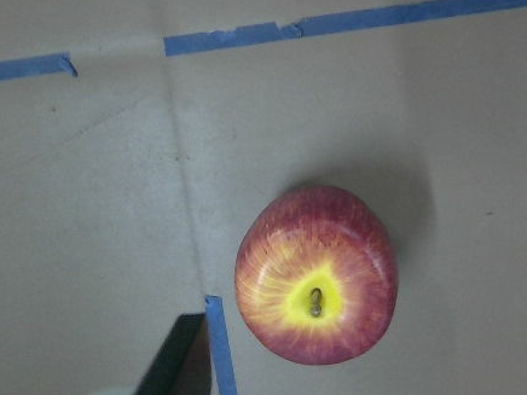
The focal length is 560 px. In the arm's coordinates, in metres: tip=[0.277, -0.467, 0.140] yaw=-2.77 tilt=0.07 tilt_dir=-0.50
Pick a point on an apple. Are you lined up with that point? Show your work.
Apple: pixel (314, 262)
Spot straight below the gripper: (371, 240)
Gap right in the picture ≈ -0.024 m
Gap up in the picture ≈ -0.007 m
Picture right, in the arm's axes = (cos(yaw), sin(yaw)) = (cos(-2.77), sin(-2.77)) = (-0.932, -0.363)
Picture up, in the arm's axes = (-sin(yaw), cos(yaw)) = (0.363, -0.932)
Move = gap right × picture right + gap up × picture up = -0.024 × (-0.932, -0.363) + (-0.007) × (0.363, -0.932) = (0.020, 0.015) m
New position = tip + move = (0.277, -0.467) + (0.020, 0.015) = (0.297, -0.452) m
Length of the move = √(0.020² + 0.015²) = 0.025 m
Lined up (within 0.02 m)? 0.025 ≥ 0.02, so no
